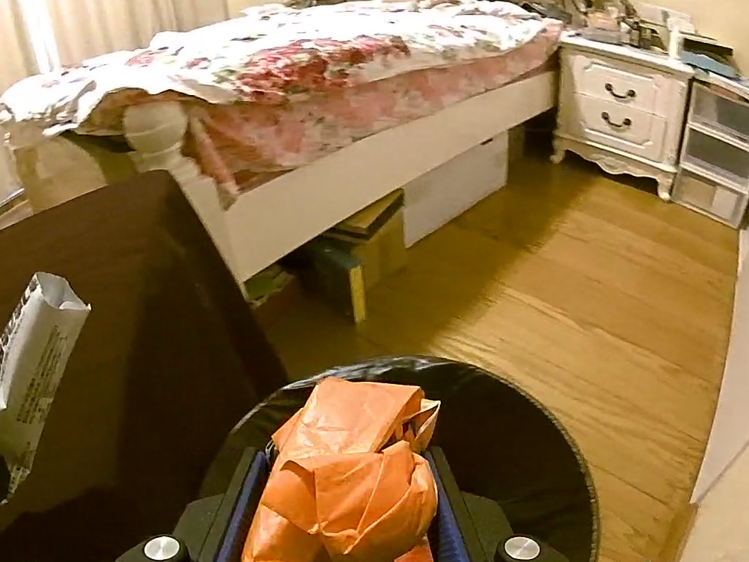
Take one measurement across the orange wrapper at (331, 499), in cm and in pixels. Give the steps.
Real size ≈ 3.5 cm
Edges: (267, 482), (428, 525)
Size in the image = √((428 - 267)² + (525 - 482)²) = 167 px
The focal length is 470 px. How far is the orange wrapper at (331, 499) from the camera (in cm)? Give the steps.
Depth = focal length · real size / size in the image = 470 · 3.5 / 167 = 9.9 cm
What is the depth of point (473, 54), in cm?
100.7
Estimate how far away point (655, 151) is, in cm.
134.6
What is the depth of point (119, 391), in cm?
19.6
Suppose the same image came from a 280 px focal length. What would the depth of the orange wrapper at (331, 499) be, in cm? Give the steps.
Depth = focal length · real size / size in the image = 280 · 3.5 / 167 = 5.9 cm
